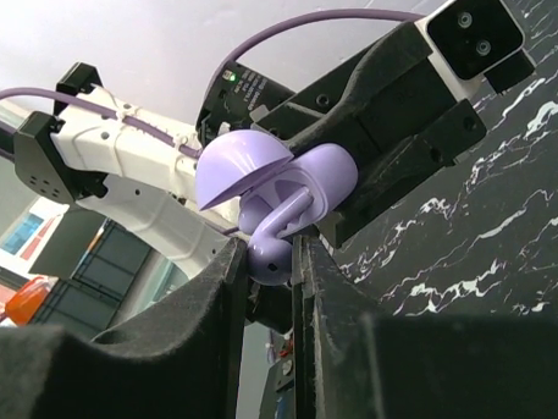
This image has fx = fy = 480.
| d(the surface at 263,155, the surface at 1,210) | 3297 mm |
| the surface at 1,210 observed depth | 2982 mm |
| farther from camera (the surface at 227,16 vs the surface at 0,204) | the surface at 0,204 |
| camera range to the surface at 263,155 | 147 mm |
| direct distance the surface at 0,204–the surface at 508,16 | 3310 mm |
